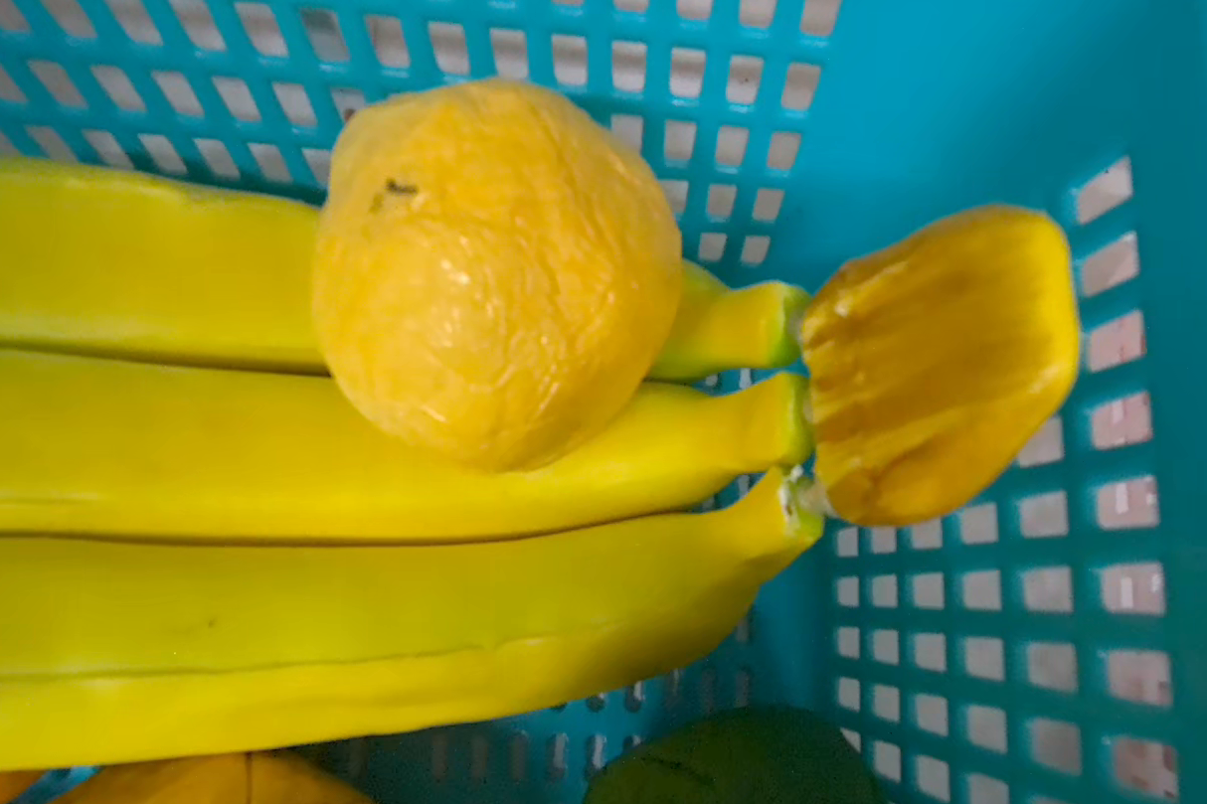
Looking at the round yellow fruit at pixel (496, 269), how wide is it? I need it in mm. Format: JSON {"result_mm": 50}
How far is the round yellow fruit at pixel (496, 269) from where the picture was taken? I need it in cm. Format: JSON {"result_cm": 8.3}
